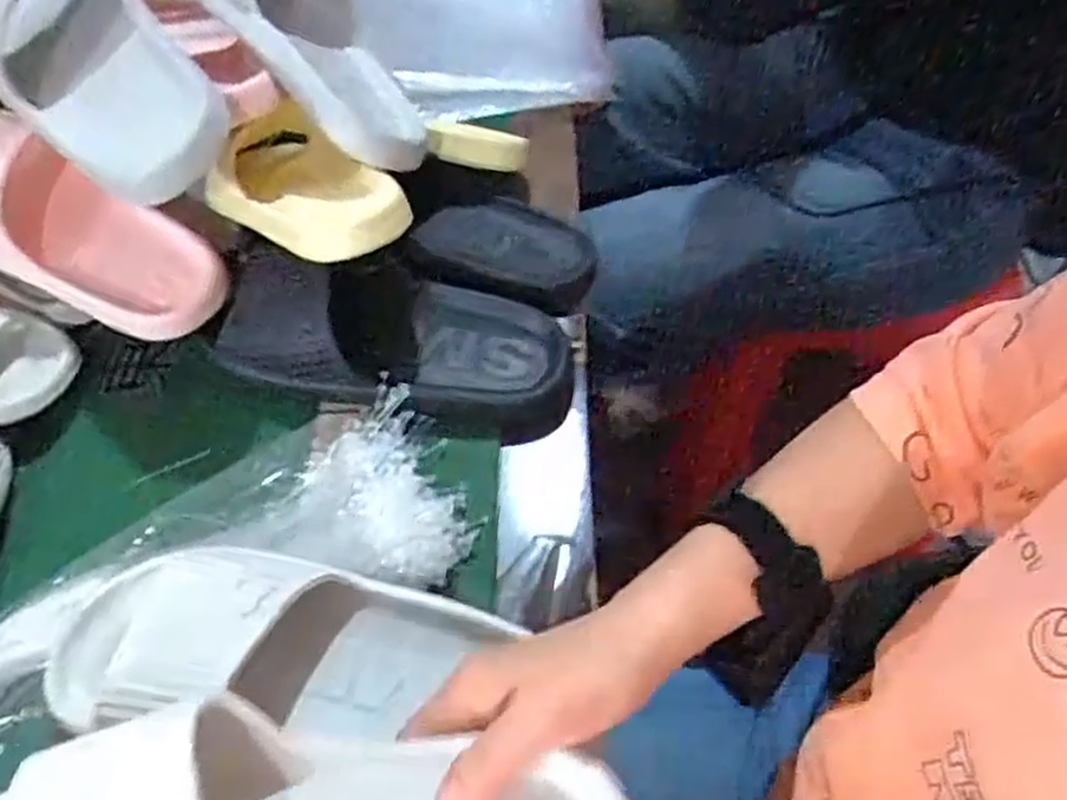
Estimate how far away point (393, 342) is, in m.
0.53
